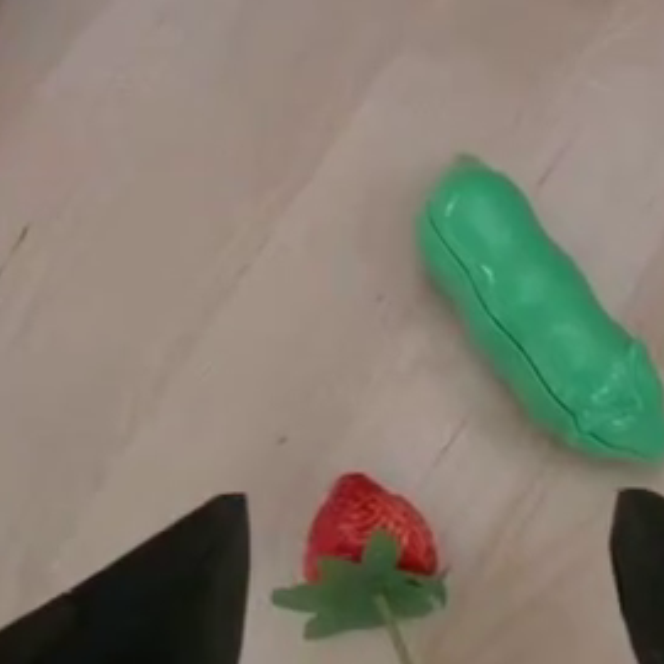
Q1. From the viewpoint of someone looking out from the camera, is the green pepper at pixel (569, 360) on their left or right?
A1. right

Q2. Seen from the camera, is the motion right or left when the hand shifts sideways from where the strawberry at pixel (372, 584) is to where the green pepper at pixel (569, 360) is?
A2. right

